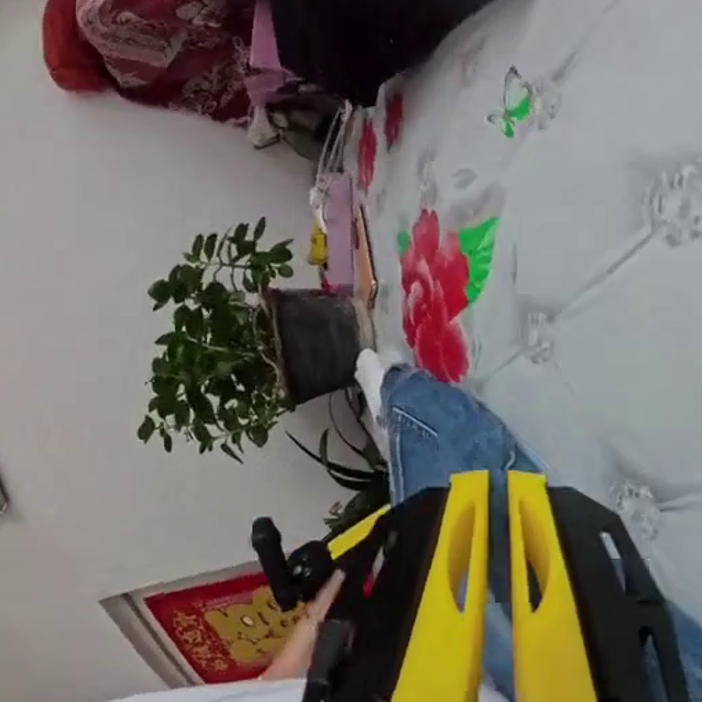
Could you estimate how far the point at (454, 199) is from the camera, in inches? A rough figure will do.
It's about 12 inches away.
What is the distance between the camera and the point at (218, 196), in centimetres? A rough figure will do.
It's 103 centimetres away.
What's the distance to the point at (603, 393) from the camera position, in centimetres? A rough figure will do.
15 centimetres from the camera.
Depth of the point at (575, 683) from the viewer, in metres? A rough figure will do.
I'd say 0.04 metres.
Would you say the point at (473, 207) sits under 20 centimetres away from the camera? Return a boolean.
false
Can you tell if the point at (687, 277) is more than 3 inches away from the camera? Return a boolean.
true
